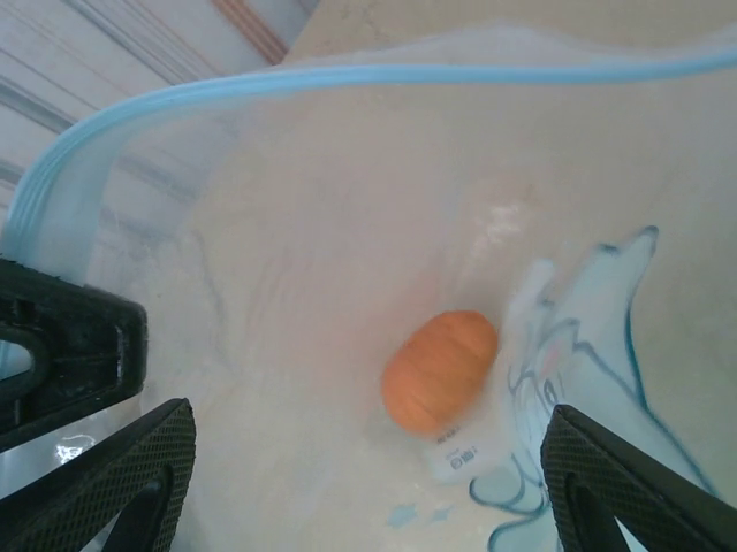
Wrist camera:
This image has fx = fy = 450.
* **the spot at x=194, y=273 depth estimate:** 20.1 in
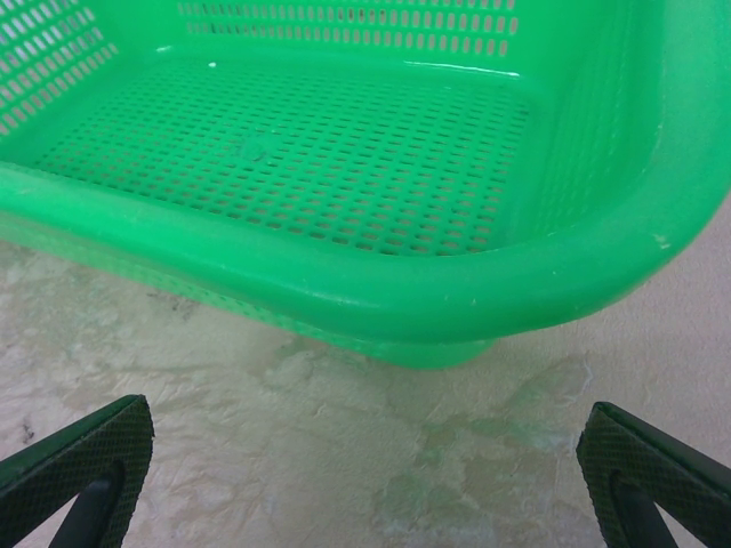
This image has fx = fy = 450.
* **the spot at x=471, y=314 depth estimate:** 3.1 in
